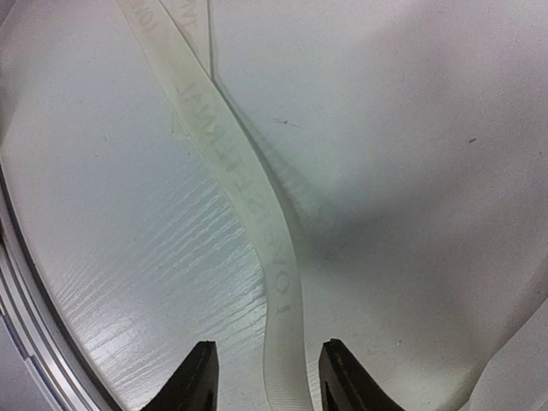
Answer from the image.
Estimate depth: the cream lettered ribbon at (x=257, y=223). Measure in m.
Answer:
0.126 metres.
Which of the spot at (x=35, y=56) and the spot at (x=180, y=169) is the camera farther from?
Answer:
The spot at (x=35, y=56).
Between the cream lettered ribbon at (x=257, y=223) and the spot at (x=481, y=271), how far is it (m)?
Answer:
0.100 metres.
